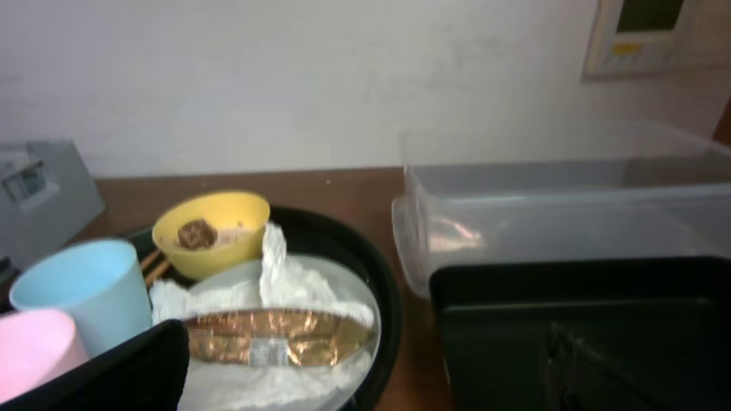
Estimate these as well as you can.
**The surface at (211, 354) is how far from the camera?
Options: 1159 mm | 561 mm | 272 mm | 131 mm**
272 mm

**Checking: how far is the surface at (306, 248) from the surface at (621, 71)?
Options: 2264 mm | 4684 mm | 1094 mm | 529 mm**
529 mm

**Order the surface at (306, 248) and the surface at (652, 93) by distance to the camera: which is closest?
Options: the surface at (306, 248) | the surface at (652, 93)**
the surface at (306, 248)

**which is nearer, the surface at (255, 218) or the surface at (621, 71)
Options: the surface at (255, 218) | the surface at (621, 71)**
the surface at (255, 218)

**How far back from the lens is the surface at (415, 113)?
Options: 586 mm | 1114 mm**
586 mm

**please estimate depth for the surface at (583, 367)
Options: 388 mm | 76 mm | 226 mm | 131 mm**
76 mm

